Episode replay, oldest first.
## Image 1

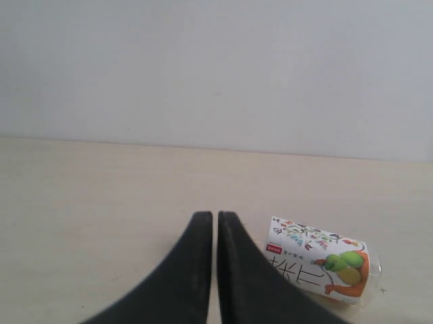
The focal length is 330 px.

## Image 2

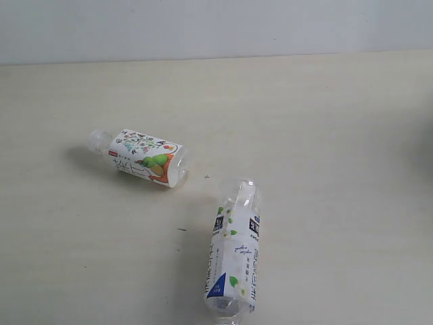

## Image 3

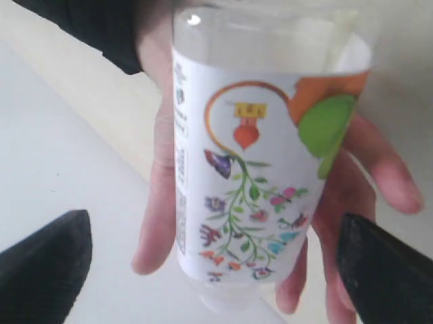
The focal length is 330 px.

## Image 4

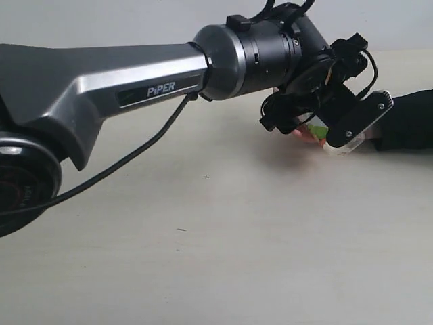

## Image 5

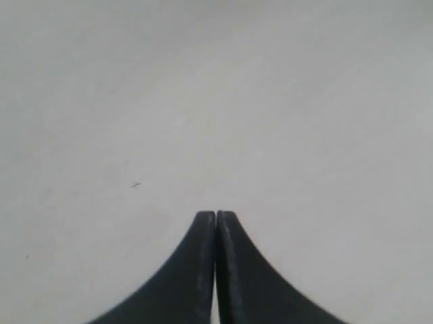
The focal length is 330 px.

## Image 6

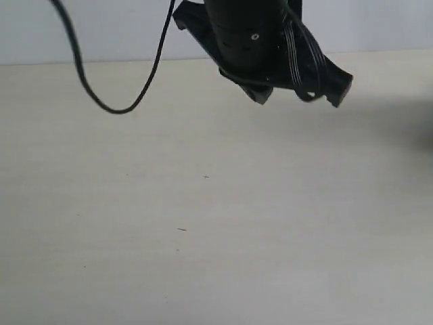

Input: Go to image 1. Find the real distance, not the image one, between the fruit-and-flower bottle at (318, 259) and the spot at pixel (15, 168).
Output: Approximately 19.1 inches.
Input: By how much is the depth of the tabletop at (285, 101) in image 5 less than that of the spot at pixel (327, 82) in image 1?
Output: 12.0 inches.
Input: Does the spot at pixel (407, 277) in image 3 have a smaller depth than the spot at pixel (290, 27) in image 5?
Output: Yep.
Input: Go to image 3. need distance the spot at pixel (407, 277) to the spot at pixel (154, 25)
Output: Approximately 6.0 inches.
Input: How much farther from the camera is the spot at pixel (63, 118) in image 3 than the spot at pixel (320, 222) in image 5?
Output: 5.2 inches.
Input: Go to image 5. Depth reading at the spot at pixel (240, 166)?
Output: Approximately 13.9 inches.
